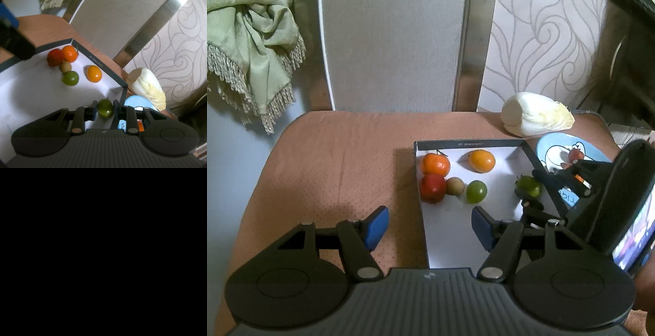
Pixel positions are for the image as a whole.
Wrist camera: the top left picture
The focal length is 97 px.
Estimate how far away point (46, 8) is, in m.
0.269
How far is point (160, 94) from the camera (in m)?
0.267
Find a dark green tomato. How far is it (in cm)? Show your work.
Pixel: (105, 109)
Endpoints: (104, 98), (105, 118)
Size in the image = sqrt((105 - 104)^2 + (118 - 98)^2) = 20 px
Real size ≈ 2.9 cm
Distance from the camera = focal length * real size / size in the image = 97 * 2.9 / 20 = 14.1 cm
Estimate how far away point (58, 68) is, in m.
0.169
